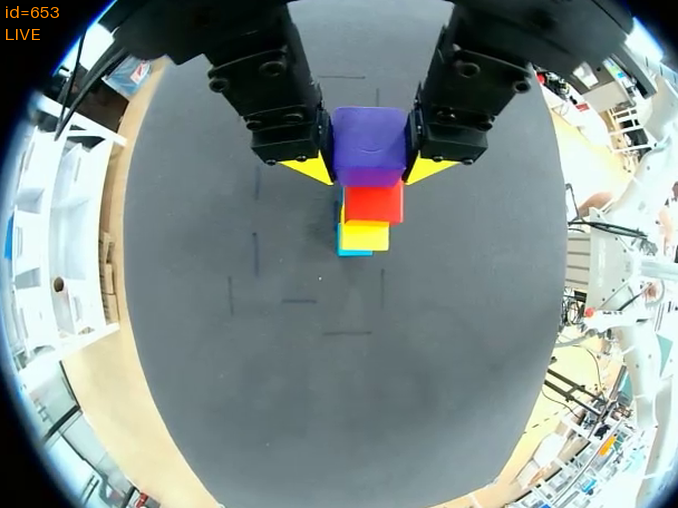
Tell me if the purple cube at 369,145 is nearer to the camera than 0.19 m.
yes

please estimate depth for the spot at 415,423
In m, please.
0.250 m

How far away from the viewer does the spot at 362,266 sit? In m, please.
0.240 m

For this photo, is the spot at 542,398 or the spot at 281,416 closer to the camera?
the spot at 281,416

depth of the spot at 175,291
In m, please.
0.230 m

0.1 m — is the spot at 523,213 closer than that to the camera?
no

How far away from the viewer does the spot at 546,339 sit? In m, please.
0.259 m

